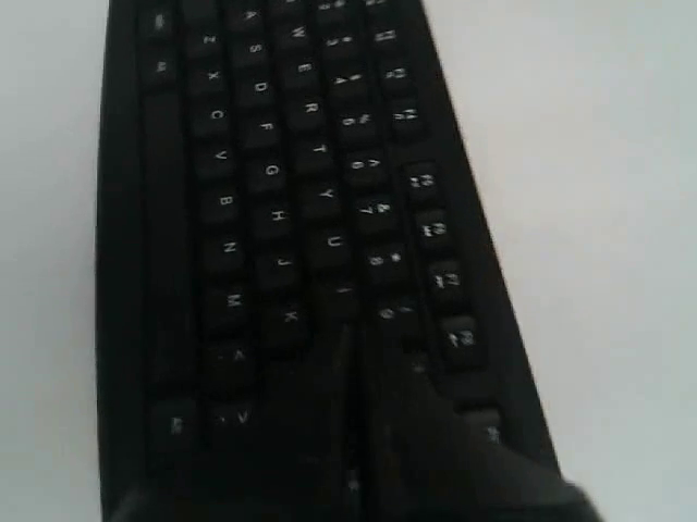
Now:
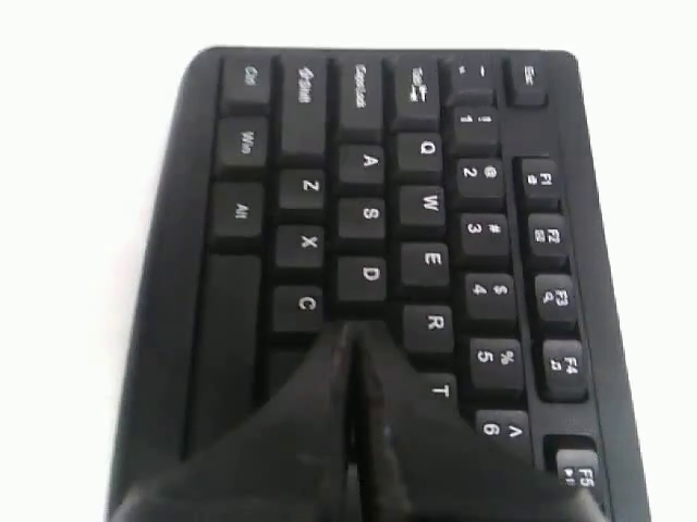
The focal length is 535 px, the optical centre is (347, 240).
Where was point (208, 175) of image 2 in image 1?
[135, 48]
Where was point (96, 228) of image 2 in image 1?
[62, 109]
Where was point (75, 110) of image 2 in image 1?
[33, 32]
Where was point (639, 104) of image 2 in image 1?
out of view
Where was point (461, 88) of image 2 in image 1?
out of view
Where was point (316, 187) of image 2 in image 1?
[215, 37]
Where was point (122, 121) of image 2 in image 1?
[69, 32]
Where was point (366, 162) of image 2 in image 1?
[250, 13]
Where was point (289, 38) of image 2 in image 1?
out of view
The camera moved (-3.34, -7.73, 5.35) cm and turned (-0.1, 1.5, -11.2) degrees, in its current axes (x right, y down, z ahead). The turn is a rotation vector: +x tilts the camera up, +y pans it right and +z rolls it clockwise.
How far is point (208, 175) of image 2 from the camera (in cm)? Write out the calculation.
Same point in image 1: (135, 48)
Lens distortion: small
Corrected for the turn = (135, 48) rotated by (0.1, -1.5, 11.2) degrees = (161, 6)
Disparity in y = 6 − 175 = -169 px
Pixels from centre = 6 − 240 = -234 px
Depth = (focal length × move down − pixels from centre × move ahead) ÷ disparity = (535 × (-7.73) − (-234) × 5.35) ÷ (-169) = (-4135.55 − (-1251.9)) ÷ (-169) = -2883.65 ÷ (-169) = 17.1 cm
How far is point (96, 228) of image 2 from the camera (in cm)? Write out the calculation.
Same point in image 1: (62, 109)
Lens distortion: small
Corrected for the turn = (62, 109) rotated by (0.1, -1.5, 11.2) degrees = (75, 51)
Disparity in y = 51 − 228 = -177 px
Pixels from centre = 51 − 240 = -189 px
Depth = (focal length × move down − pixels from centre × move ahead) ÷ disparity = (535 × (-7.73) − (-189) × 5.35) ÷ (-177) = (-4135.55 − (-1011.15)) ÷ (-177) = -3124.4 ÷ (-177) = 17.7 cm
